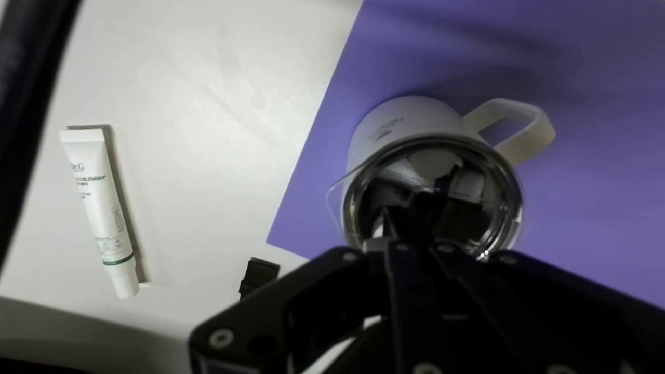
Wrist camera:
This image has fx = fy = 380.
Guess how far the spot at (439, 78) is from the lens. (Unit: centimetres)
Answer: 24.8 centimetres
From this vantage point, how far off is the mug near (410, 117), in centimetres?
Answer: 20.1 centimetres
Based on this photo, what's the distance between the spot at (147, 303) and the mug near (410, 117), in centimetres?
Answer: 29.3 centimetres
